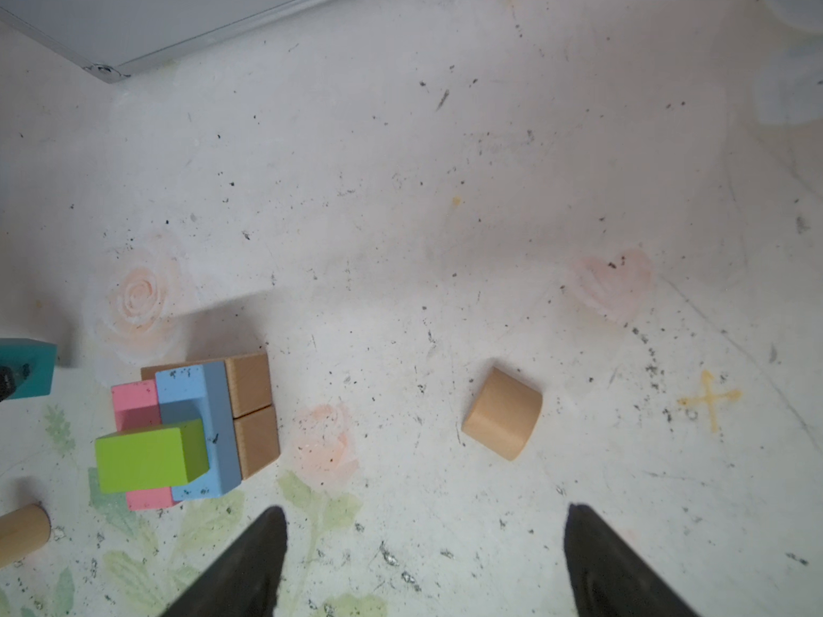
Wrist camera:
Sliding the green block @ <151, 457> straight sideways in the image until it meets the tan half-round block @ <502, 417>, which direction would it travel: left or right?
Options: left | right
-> right
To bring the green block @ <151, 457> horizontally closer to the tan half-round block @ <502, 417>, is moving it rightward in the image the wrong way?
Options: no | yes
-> no
